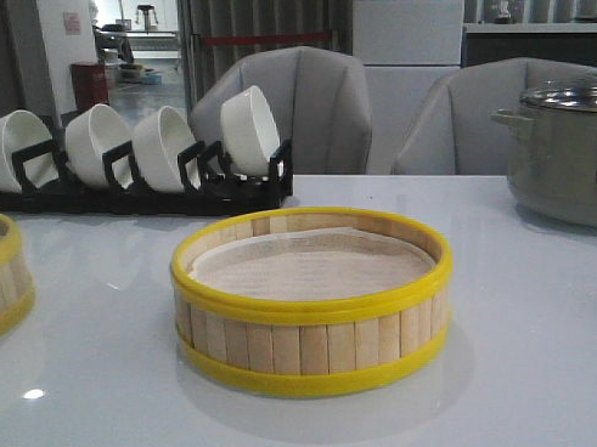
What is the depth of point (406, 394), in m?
0.41
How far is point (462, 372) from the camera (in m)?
0.43
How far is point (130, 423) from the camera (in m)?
0.38
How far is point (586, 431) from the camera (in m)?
0.37
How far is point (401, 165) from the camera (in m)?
1.02
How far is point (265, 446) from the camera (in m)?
0.36
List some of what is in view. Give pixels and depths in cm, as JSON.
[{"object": "white steamer liner paper", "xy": [308, 264], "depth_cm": 54.6}, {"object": "black dish rack", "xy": [206, 192], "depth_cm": 75.4}]
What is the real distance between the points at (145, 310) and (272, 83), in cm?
119.4
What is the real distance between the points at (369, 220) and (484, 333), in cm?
15.9
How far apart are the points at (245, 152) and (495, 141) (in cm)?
53.8
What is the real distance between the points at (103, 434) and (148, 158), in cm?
45.3
